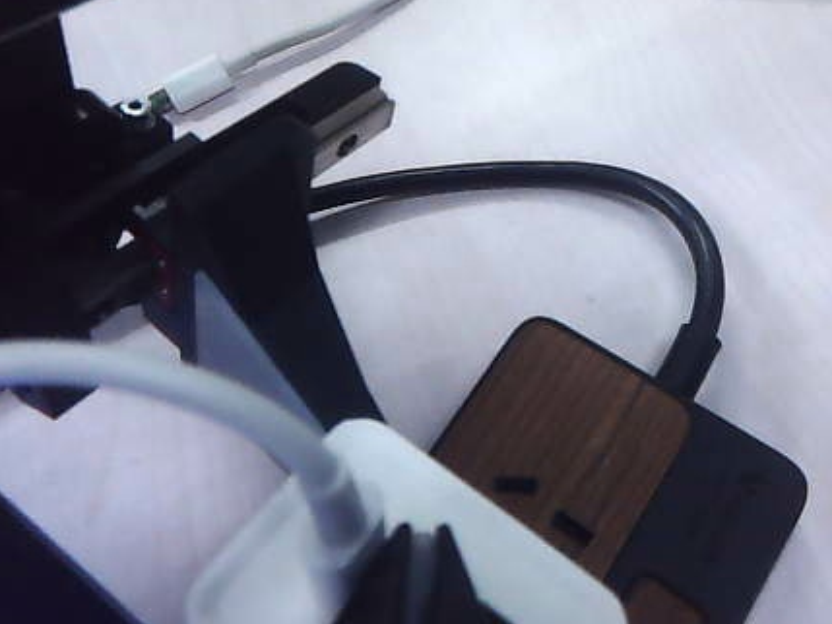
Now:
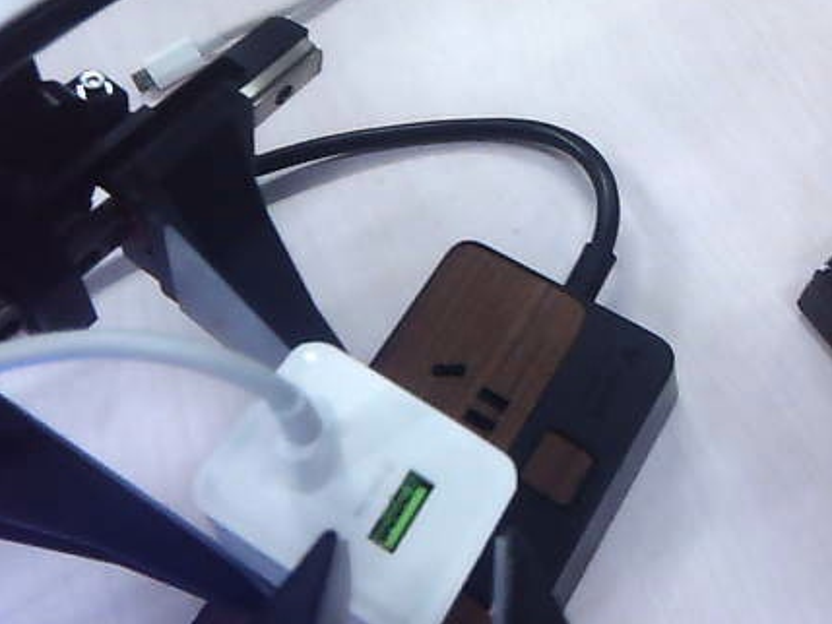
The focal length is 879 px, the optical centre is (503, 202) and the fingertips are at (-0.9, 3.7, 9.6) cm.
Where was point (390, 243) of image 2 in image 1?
[442, 309]
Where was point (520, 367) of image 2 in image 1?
[607, 487]
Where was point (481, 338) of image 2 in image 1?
[557, 445]
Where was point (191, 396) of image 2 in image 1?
[199, 487]
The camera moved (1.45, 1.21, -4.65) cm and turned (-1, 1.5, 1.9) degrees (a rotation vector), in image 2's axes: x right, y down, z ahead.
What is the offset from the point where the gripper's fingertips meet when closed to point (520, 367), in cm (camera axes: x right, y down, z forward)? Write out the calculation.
Same point in image 1: (607, 487)
Lens distortion: small
Corrected for the turn = (607, 487) rotated by (1, -1.5, -1.9) degrees = (592, 466)
Shift in y = 466 - 367 = 99 px
Pixels from centre = 466 - 202 = 264 px
Depth = (focal length × move down - pixels from centre × move ahead) / shift = (879 × 1.21 - 264 × (-4.65)) / 99 = (1063.59 - (-1227.6)) / 99 = 2291.19 / 99 = 23.1 cm
Right of the camera = (x - centre x) × depth / focal length = (520 - 503) × 23.1 / 879 = 0.4 cm
Down from the camera = (y - centre y) × depth / focal length = (367 - 202) × 23.1 / 879 = 4.3 cm
From the fingertips = (right, down, depth) - fingertips = (0.4, 4.3, 23.1) - (-0.9, 3.7, 9.6) = (1.3, 0.6, 13.5) cm
If I closed now, would that point be between the fingertips? no
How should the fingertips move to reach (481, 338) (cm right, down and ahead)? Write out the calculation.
Same point in image 1: (557, 445)
Lens distortion: small
Corrected for the turn = (557, 445) rotated by (1, -1.5, -1.9) degrees = (541, 427)
Shift in y = 427 - 338 = 89 px
Pixels from centre = 427 - 202 = 225 px
Depth = (focal length × move down - pixels from centre × move ahead) / shift = (879 × 1.21 - 225 × (-4.65)) / 89 = (1063.59 - (-1046.25)) / 89 = 2109.84 / 89 = 23.7 cm
Right of the camera = (x - centre x) × depth / focal length = (481 - 503) × 23.7 / 879 = -0.6 cm
Down from the camera = (y - centre y) × depth / focal length = (338 - 202) × 23.7 / 879 = 3.7 cm
From the fingertips = (right, down, depth) - fingertips = (-0.6, 3.7, 23.7) - (-0.9, 3.7, 9.6) = (0.3, 0.0, 14.1) cm
If I closed now, would that point be between the fingertips? no
